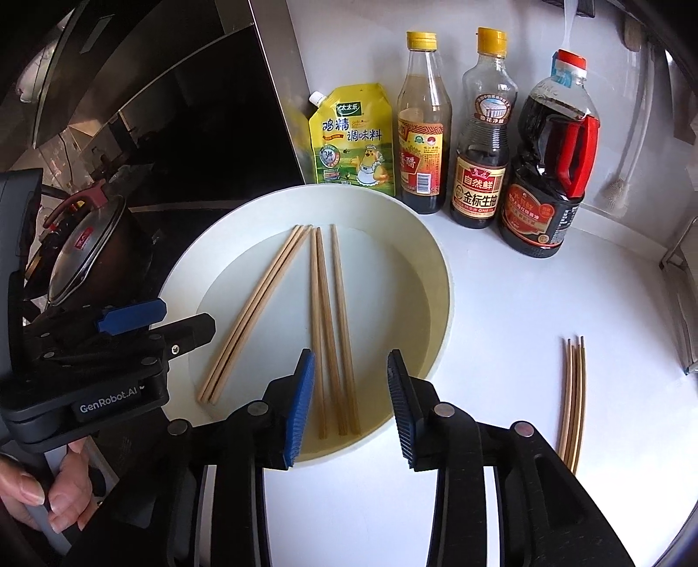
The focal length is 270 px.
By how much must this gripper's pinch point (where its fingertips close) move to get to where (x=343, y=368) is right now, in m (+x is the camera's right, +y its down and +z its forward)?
(-0.008, 0.025, 0.096)

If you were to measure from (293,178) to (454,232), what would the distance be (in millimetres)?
241

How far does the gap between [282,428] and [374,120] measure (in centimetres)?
37.1

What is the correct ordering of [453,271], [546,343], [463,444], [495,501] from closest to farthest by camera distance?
[463,444] → [495,501] → [546,343] → [453,271]

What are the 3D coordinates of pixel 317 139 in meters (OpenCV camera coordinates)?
(-0.049, -0.235, 0.348)

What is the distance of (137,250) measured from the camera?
27.5 centimetres

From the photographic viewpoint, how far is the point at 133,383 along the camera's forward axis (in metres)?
0.07

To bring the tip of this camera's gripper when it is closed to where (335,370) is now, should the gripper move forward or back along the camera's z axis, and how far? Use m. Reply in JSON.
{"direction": "forward", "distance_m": 0.092}

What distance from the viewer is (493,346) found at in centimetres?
23.6

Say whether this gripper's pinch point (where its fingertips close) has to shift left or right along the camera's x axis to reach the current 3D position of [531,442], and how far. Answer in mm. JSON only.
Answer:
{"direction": "right", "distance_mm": 52}

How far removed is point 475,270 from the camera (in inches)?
11.39

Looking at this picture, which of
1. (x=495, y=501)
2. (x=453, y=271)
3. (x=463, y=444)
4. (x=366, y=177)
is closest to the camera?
(x=463, y=444)

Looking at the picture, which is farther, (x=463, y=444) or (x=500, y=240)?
(x=500, y=240)

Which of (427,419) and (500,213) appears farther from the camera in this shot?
(500,213)

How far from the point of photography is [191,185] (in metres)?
0.43

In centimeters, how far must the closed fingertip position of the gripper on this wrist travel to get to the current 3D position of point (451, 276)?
11.0

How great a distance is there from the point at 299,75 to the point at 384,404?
1.343 feet

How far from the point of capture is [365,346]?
0.23 meters

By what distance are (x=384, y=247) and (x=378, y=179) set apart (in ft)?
0.44

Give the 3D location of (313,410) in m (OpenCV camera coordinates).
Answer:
(-0.031, 0.094, 0.207)

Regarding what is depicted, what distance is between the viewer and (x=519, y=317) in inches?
9.75

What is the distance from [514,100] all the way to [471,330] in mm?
247

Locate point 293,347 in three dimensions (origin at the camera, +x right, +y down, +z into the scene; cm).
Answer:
(-5.3, 4.7, 24.3)

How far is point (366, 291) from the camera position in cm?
26.5

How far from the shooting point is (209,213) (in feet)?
1.49

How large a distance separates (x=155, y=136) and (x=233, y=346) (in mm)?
458

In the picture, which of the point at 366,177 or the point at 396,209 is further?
the point at 366,177
